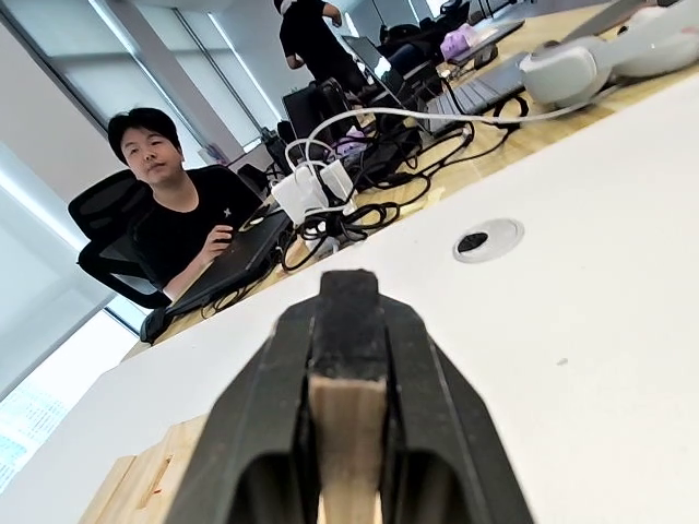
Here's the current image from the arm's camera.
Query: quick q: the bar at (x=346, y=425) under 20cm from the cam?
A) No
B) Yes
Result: B
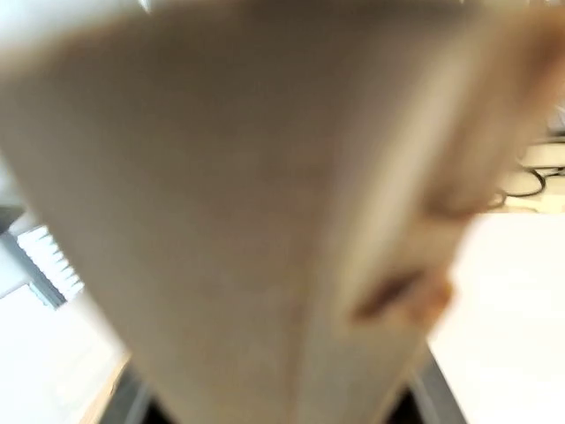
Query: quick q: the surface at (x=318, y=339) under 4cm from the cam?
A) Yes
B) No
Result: B
